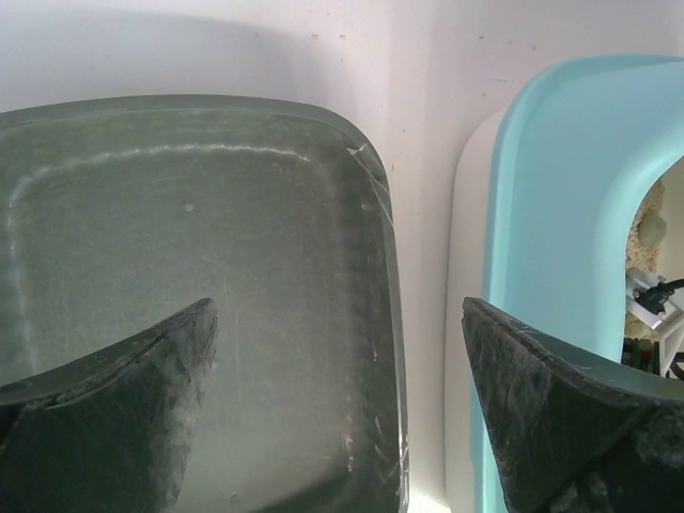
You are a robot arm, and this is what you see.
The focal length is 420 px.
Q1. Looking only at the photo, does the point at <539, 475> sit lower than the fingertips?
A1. yes

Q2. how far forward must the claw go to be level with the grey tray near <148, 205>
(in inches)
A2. 5

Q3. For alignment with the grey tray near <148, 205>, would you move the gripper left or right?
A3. left

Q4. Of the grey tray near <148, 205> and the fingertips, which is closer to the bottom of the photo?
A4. the fingertips

